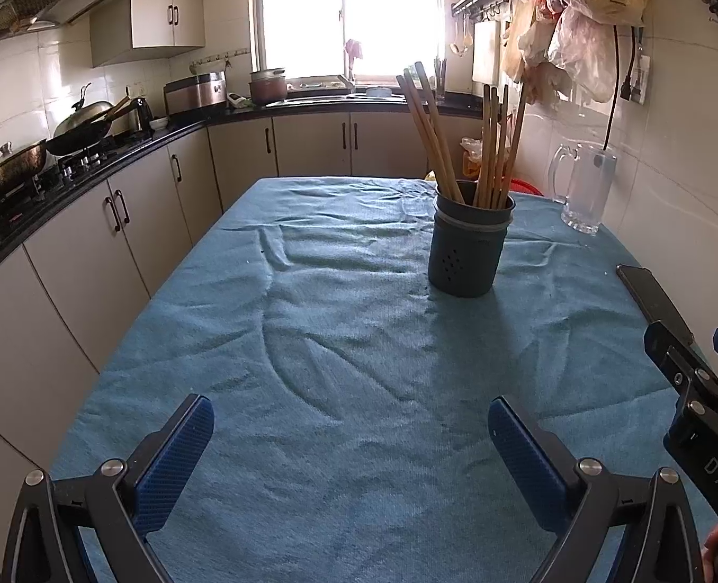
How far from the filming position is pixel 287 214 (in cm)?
48.7

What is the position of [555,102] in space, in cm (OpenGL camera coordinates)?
(64.0, 61.9, -78.8)

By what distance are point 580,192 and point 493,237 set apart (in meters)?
0.34

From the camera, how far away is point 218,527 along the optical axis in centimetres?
14.8

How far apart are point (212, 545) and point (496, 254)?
1.116 feet

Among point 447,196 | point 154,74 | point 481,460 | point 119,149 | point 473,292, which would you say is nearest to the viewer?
point 481,460

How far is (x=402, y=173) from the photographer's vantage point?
150.8cm

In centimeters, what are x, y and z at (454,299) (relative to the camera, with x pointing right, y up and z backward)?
(9.9, -0.8, -32.9)

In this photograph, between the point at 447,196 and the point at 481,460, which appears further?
the point at 447,196

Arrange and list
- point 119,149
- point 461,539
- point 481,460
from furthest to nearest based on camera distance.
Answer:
point 119,149 → point 481,460 → point 461,539

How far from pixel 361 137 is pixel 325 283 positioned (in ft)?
4.19

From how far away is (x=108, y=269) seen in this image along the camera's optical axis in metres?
0.84

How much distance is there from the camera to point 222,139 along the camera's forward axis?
1.42m

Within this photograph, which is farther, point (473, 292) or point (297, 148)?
point (297, 148)

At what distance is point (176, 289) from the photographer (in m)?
0.34

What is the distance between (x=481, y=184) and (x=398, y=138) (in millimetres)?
1239

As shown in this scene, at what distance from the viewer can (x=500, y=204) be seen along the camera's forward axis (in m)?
0.31

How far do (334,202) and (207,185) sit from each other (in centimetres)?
127.0

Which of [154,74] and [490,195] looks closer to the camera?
[490,195]

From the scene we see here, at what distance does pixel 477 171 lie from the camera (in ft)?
4.12

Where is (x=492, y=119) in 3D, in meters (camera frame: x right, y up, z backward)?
(0.144, 0.187, -0.297)

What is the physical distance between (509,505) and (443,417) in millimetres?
84

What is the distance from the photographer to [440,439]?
20.7cm
